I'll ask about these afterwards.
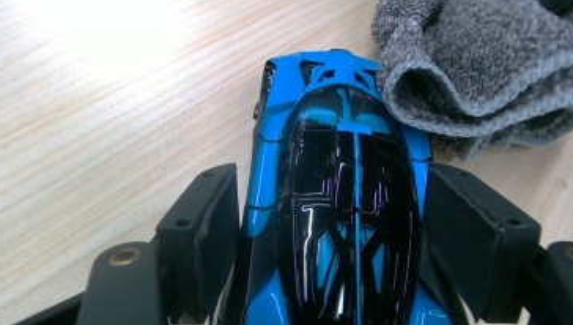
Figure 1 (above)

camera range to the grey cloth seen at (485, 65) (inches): 4.7
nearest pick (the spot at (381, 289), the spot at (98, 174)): spot at (381, 289)
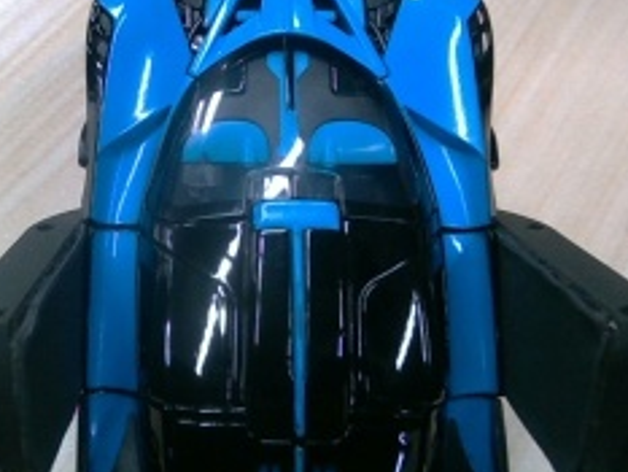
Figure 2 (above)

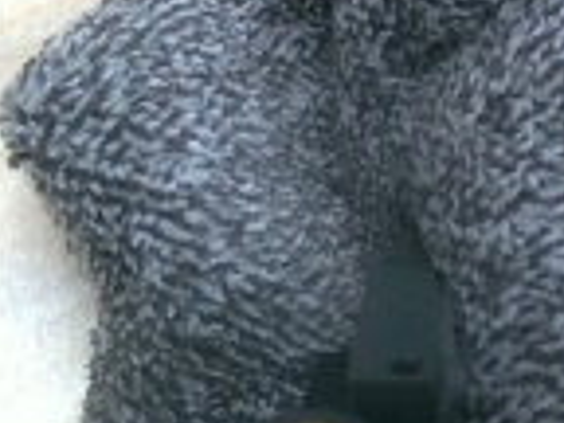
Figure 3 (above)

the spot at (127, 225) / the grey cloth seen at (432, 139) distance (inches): 1.4
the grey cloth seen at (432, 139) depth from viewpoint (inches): 3.5
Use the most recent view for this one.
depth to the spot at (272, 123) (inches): 3.9
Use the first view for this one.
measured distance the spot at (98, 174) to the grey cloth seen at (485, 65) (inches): 5.8
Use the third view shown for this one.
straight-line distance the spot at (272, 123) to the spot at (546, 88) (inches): 1.3
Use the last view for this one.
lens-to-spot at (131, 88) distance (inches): 3.8
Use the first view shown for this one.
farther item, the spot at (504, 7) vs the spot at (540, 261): spot at (504, 7)
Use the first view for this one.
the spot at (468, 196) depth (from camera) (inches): 2.9
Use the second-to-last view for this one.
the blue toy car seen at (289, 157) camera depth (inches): 3.1
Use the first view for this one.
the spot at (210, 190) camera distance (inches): 3.1
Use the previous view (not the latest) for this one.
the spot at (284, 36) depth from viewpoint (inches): 3.3
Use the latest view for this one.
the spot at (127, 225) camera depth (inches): 3.8
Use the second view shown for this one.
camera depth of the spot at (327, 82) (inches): 3.3
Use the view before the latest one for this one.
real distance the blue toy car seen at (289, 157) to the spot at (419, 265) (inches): 0.9
